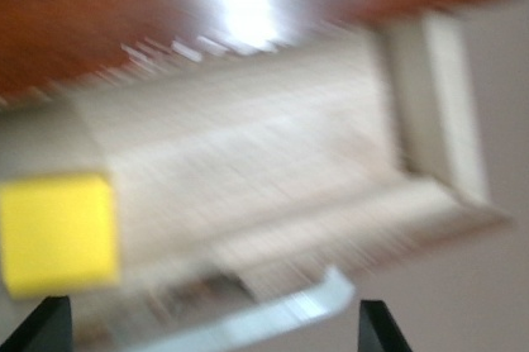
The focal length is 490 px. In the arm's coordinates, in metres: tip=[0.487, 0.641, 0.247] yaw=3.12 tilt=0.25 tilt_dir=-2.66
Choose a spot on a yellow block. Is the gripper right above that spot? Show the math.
Yellow block: pixel (56, 237)
Going straight down, the gripper lands at: (182, 232)
Gap right in the image ≈ -0.066 m
Gap up in the image ≈ 0.010 m
Image right, in the arm's axes = (cos(yaw), sin(yaw)) = (cos(3.12), sin(3.12)) = (-1.000, 0.022)
Image up, in the arm's axes = (-sin(yaw), cos(yaw)) = (-0.022, -1.000)
Move = gap right × image right + gap up × image up = -0.066 × (-1.000, 0.022) + 0.010 × (-0.022, -1.000) = (0.066, -0.011) m
New position = tip + move = (0.487, 0.641) + (0.066, -0.011) = (0.553, 0.630) m
Length of the move = √(0.066² + (-0.011)²) = 0.067 m
Lined up (within 0.02 m)? 0.067 ≥ 0.02, so no
